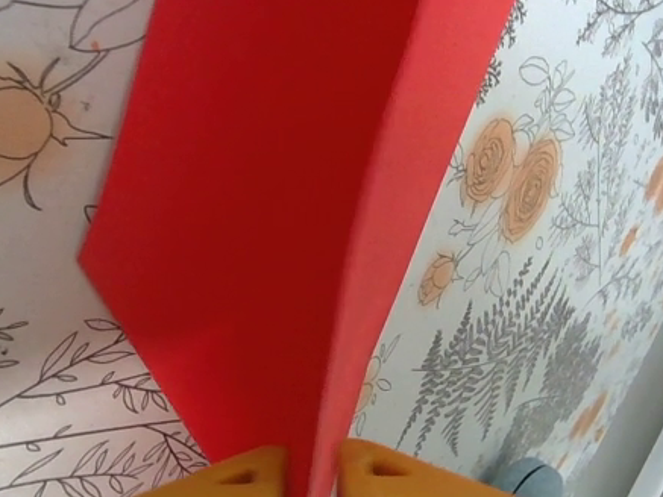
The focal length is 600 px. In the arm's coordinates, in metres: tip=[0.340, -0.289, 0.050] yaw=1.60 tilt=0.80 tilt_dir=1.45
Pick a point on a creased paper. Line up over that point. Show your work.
Creased paper: at (293, 188)
Where the gripper would land: (169, 357)
Error right in the image ≈ 0.005 m
Error up in the image ≈ 0.045 m
Image right, in the arm's axes = (cos(yaw), sin(yaw)) = (cos(1.60), sin(1.60)) = (-0.029, 1.000)
Image up, in the arm's axes = (-sin(yaw), cos(yaw)) = (-1.000, -0.029)
Move = error right × image right + error up × image up = 0.005 × (-0.029, 1.000) + 0.045 × (-1.000, -0.029) = (-0.045, 0.004) m
Target = tip + move = (0.340, -0.289) + (-0.045, 0.004) = (0.295, -0.285) m
Distance to move = √((-0.045)² + 0.004²) = 0.045 m
Lined up before moving (within 0.02 m)? 0.045 ≥ 0.02, so no
